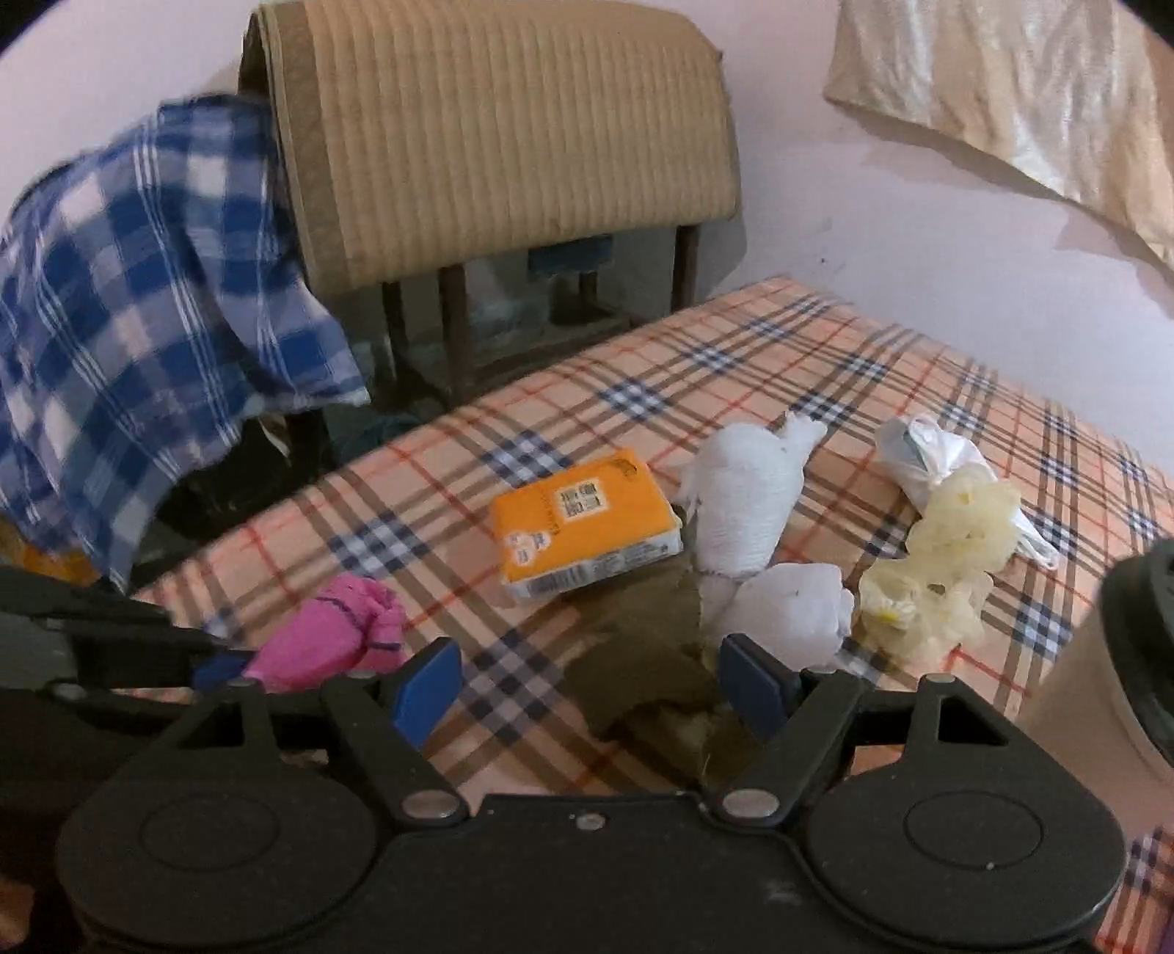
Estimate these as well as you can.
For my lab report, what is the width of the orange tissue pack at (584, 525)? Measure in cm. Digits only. 7.5
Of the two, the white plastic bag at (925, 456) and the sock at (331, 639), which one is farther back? white plastic bag
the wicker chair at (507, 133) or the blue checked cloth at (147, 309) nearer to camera blue checked cloth
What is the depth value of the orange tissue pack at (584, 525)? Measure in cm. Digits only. 23.4
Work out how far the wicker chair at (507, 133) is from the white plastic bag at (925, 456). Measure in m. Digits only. 0.673
